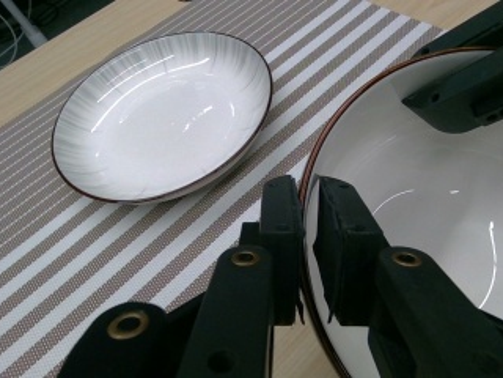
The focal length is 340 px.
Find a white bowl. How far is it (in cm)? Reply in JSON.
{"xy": [162, 115], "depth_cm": 29.8}
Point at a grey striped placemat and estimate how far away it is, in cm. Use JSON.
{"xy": [55, 255], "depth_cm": 24.8}
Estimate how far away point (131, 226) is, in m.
0.25
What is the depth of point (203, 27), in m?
0.38
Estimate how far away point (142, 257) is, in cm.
23.6
